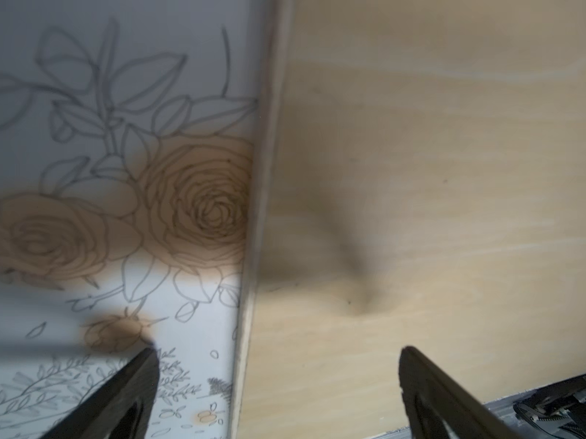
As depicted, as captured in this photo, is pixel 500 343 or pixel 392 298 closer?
pixel 392 298

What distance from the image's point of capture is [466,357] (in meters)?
0.171

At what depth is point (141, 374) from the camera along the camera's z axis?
85 mm

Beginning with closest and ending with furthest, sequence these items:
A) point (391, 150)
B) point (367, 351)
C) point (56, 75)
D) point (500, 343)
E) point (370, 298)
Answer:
1. point (56, 75)
2. point (391, 150)
3. point (370, 298)
4. point (367, 351)
5. point (500, 343)

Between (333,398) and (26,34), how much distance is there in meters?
0.182

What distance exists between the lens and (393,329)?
0.406 feet

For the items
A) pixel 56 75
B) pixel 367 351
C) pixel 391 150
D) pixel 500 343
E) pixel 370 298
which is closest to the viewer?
pixel 56 75

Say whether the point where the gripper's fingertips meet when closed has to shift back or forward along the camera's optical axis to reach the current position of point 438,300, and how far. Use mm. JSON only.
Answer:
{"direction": "forward", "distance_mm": 25}

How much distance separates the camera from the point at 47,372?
3.22 inches

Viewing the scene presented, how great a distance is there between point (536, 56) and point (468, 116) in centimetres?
2.2

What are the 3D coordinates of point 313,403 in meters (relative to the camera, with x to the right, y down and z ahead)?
(0.011, 0.099, 0.143)

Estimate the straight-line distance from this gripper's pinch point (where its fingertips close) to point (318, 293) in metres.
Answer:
0.028

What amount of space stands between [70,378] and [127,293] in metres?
0.047

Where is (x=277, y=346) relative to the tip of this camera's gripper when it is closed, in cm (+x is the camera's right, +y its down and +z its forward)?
(0.0, 0.1, 1.0)

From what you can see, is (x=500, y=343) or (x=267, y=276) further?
(x=500, y=343)

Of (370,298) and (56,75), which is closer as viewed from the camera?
(56,75)

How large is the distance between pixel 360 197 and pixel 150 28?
0.063m

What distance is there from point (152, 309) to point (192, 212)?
1.55 inches

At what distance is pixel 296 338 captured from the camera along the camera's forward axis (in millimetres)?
106

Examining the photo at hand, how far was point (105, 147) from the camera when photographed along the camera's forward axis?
5.2 cm

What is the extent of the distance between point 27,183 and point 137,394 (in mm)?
73

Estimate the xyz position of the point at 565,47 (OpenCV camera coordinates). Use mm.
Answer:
(73, -44, 72)

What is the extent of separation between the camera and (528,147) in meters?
0.085

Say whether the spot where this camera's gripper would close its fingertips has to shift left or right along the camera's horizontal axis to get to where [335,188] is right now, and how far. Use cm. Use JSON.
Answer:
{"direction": "right", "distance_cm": 1.9}

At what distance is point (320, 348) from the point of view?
11.5 cm

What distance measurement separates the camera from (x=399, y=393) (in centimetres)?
17.2

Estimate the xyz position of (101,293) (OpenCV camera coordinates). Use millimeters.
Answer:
(-59, 21, 72)
